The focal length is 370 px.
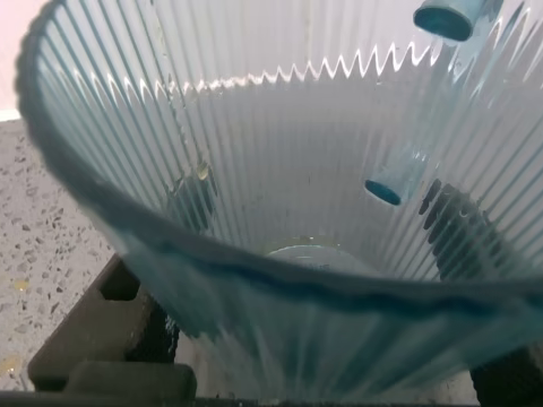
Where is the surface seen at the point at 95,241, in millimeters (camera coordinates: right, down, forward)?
(-76, 16, 160)

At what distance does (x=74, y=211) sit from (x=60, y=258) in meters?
0.023

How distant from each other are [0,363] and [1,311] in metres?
0.020

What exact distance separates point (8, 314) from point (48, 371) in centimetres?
10.0

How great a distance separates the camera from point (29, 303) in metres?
0.143

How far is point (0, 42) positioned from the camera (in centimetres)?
18.2

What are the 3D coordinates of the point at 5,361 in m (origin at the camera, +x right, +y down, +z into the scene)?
(-0.094, 0.056, 0.131)

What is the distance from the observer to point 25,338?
0.135 meters

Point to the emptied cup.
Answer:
(309, 192)

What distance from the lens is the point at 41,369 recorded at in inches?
2.49

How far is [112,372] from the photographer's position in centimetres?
6.2

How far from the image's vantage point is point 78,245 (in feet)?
0.519

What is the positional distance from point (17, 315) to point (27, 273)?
1.8 centimetres

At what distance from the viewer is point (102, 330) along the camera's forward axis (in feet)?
0.232

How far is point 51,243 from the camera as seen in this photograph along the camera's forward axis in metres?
0.159
